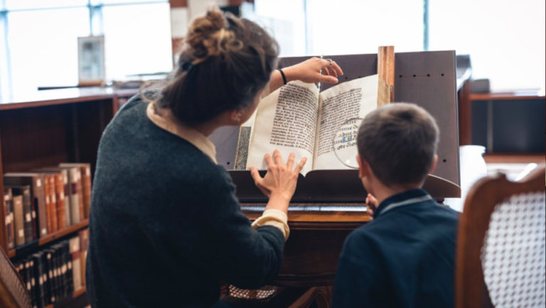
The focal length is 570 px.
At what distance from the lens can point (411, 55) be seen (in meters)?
1.56

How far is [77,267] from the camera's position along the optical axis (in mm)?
2783

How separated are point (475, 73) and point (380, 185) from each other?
6.17 metres

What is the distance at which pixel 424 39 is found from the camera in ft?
22.0

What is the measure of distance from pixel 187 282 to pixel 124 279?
12 centimetres

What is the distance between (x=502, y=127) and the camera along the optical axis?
622 cm

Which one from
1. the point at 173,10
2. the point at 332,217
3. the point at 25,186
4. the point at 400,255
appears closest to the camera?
the point at 400,255

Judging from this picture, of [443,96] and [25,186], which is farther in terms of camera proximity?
[25,186]

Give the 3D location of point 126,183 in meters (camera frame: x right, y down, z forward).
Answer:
(-0.28, 0.06, 1.07)

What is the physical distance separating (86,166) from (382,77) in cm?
184

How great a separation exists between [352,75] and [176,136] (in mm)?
636

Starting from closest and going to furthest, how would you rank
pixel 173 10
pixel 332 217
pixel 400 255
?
pixel 400 255, pixel 332 217, pixel 173 10

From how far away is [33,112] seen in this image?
2836 mm

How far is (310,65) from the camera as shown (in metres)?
1.50

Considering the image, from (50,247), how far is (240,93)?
1.87 meters

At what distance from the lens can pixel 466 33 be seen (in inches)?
261

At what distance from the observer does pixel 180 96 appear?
107 centimetres

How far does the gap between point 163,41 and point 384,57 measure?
19.2 ft

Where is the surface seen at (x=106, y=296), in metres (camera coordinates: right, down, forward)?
(-0.34, 0.29, 1.16)

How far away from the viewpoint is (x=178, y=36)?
632cm

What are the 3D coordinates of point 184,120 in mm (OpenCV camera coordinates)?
(-172, -65, 1102)
